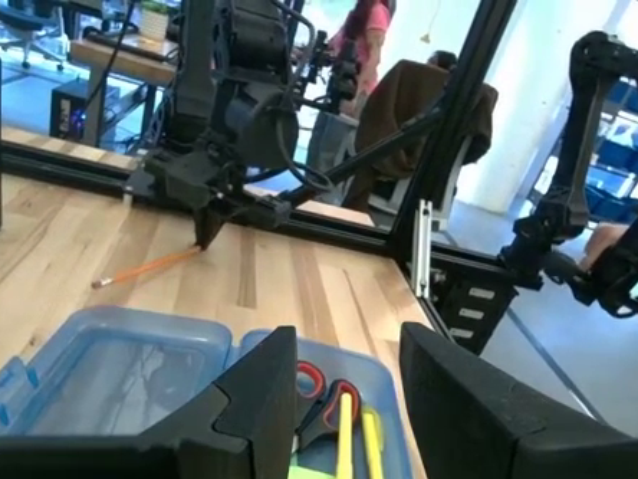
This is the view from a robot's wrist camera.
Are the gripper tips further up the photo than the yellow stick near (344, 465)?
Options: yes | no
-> yes
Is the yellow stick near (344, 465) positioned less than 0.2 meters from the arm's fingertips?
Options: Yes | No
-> No
